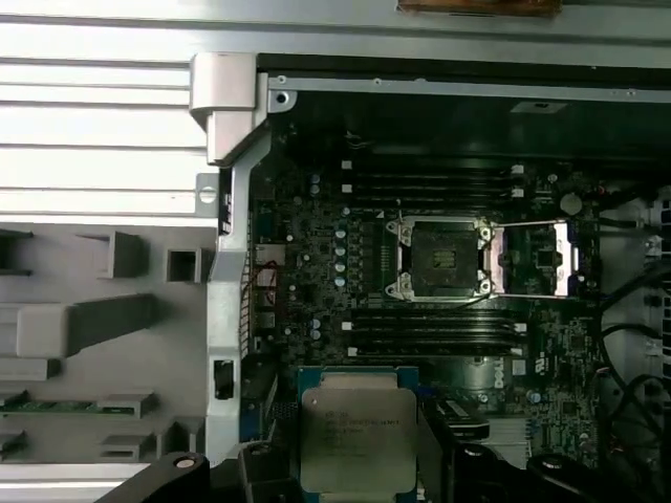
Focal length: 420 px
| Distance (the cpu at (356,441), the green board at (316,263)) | 22.1 cm |
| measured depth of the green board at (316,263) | 36.1 cm |
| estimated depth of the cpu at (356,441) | 15.0 cm |
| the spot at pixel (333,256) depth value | 36.1 cm |
